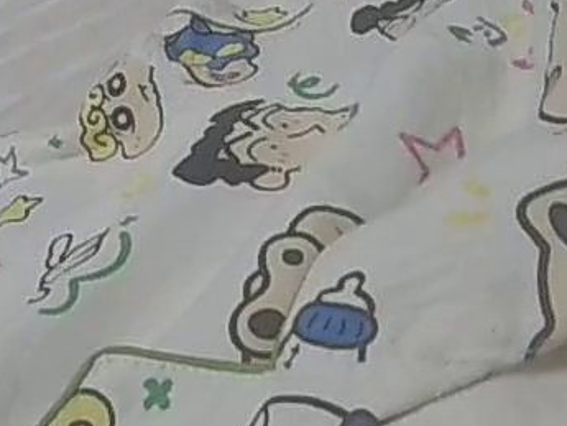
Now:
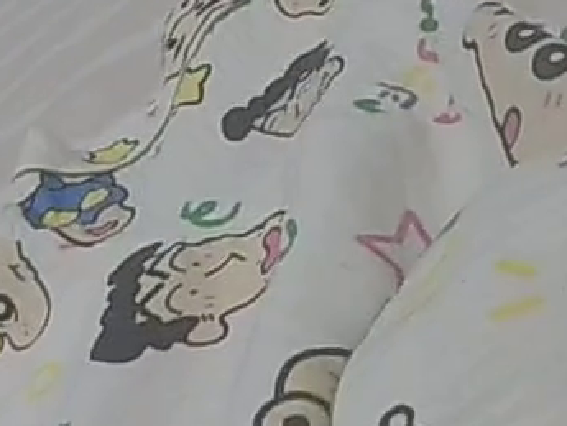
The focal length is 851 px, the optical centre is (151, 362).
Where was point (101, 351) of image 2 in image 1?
[182, 170]
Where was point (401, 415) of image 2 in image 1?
[356, 279]
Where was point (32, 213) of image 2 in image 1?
[173, 47]
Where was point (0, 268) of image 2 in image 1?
[131, 86]
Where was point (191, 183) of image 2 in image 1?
[308, 59]
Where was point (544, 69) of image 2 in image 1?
out of view
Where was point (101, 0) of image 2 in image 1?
out of view
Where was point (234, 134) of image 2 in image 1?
[358, 27]
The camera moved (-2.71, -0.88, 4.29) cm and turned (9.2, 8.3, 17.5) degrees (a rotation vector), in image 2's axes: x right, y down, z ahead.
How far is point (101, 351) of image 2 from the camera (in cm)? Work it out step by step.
Match in image 1: (182, 170)
Lens distortion: small
Corrected for the turn = (182, 170) rotated by (-9.2, -8.3, -17.5) degrees = (23, 325)
Shift in x = 23 - 101 = -78 px
Pixels from centre = 23 - 151 = -128 px
Depth = (focal length * move right - pixels from centre * move ahead) / shift = (851 * (-2.71) - (-128) * 4.29) / (-78) = (-2306.21 - (-549.12)) / (-78) = -1757.09 / (-78) = 22.5 cm
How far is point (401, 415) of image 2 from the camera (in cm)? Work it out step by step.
Match in image 1: (356, 279)
Lens distortion: too large to triangulate
Depth by eye: about 14.1 cm
